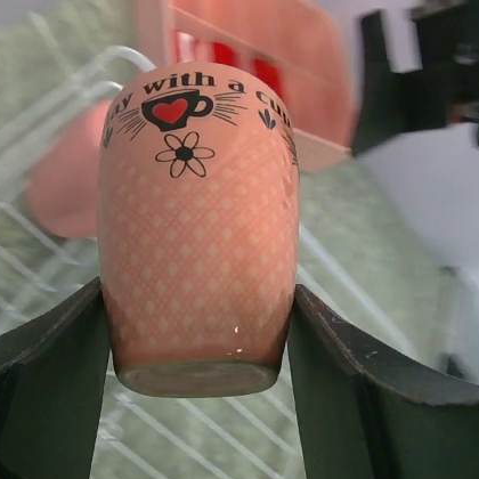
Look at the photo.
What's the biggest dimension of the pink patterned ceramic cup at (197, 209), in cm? 10.1 centimetres.
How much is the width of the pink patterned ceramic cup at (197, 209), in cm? 5.8 centimetres.
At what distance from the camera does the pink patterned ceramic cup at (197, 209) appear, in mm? 117 millimetres.
